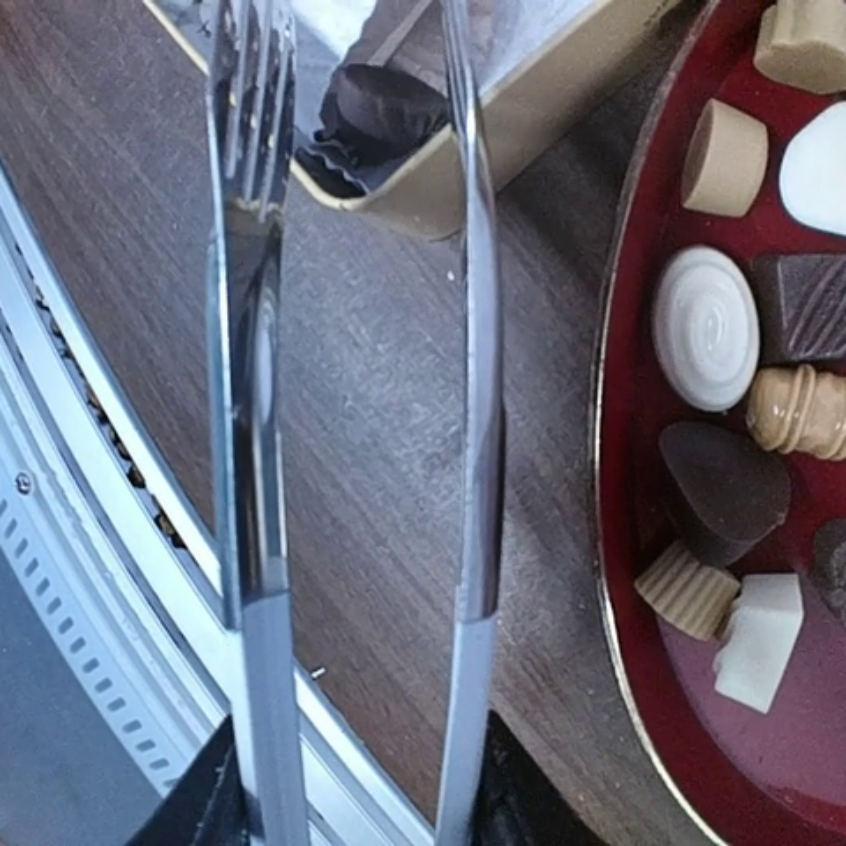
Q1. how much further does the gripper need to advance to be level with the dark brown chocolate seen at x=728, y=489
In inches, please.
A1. 1.3 in

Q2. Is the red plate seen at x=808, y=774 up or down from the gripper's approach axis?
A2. down

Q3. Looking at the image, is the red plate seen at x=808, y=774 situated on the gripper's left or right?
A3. right

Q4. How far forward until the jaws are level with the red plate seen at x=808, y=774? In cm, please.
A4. 0.5 cm

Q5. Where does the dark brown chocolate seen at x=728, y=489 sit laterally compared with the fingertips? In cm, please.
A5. 8.0 cm to the right

